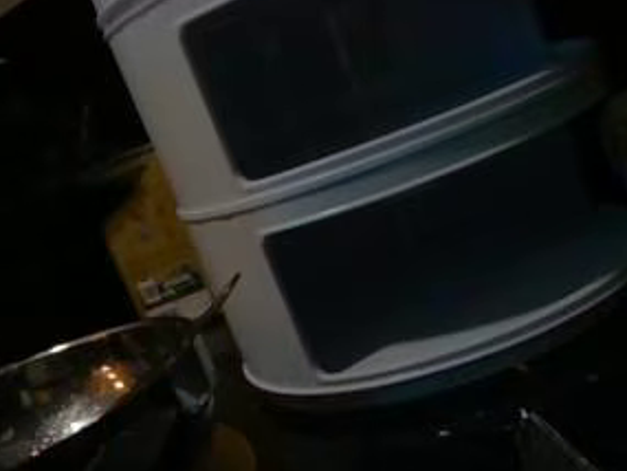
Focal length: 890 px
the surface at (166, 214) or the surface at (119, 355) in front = The surface at (119, 355).
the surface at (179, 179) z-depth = 44.7 cm.
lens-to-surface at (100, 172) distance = 69.4 cm.
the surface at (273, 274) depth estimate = 41.7 cm.
